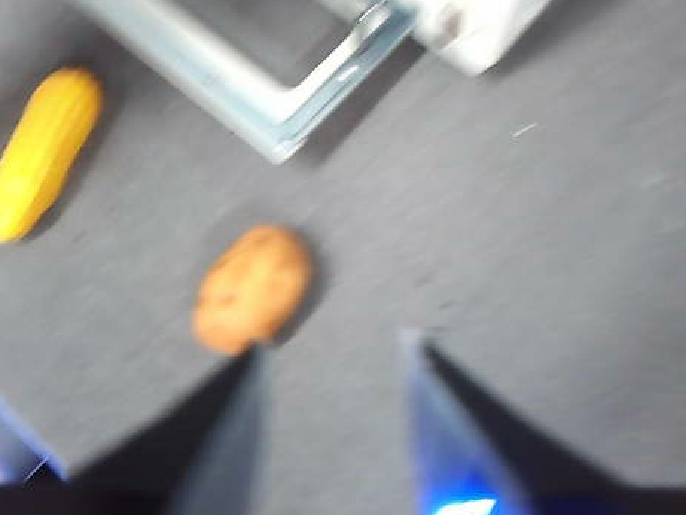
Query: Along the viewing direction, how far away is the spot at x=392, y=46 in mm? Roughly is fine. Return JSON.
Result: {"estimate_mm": 508}
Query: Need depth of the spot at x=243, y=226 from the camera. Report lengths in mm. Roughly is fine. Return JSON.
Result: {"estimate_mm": 505}
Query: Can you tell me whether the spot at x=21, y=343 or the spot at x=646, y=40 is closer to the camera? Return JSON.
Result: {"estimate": "spot at x=21, y=343"}
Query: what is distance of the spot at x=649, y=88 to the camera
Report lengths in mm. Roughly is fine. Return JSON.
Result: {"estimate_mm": 539}
